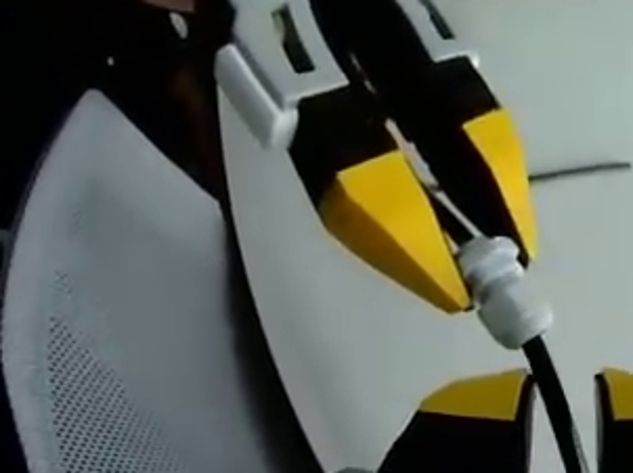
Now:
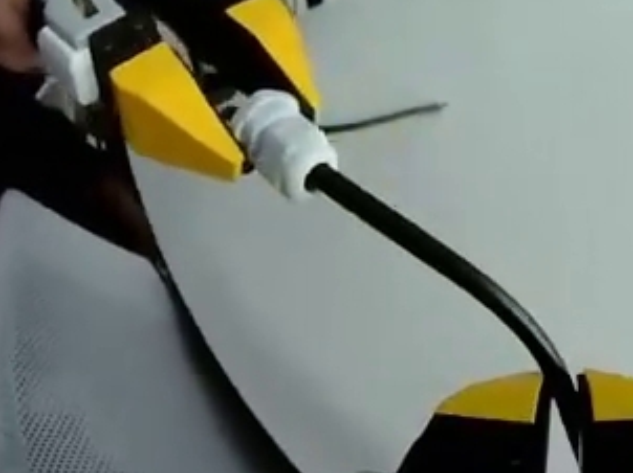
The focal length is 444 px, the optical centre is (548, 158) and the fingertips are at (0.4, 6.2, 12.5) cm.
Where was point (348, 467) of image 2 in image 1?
[342, 461]
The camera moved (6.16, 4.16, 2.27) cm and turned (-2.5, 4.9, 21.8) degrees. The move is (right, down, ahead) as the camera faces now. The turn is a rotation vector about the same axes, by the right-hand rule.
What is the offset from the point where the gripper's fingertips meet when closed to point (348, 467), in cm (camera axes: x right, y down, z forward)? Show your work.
Same point in image 1: (342, 461)
Lens distortion: too large to triangulate
Estimated depth ≈ 18.2 cm
Right of the camera ≈ -11.0 cm
Down from the camera ≈ 17.1 cm
From the fingertips = (right, down, depth) - fingertips = (-11.0, 17.1, 18.2) - (0.4, 6.2, 12.5) = (-11.4, 10.9, 5.7) cm
Between the fingers? no
